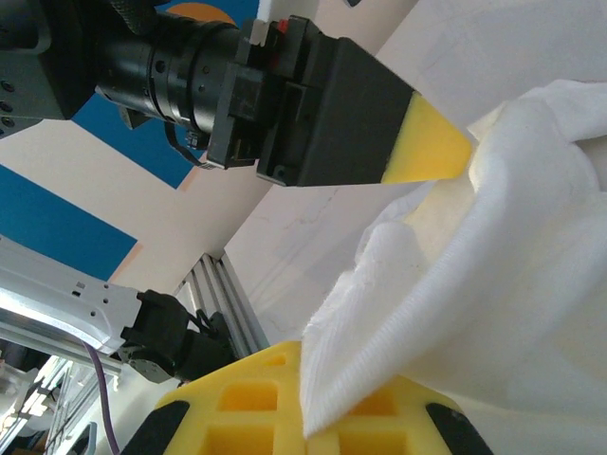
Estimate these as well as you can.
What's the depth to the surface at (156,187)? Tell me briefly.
Roughly 690mm from the viewpoint.
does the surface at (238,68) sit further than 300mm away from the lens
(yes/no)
no
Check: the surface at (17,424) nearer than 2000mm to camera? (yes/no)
yes
